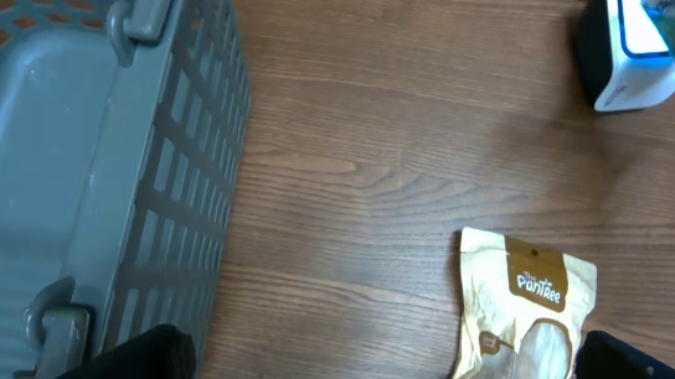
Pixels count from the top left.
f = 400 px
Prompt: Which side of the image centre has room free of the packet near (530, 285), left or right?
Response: Left

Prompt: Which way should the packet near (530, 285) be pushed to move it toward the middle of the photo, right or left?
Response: Left

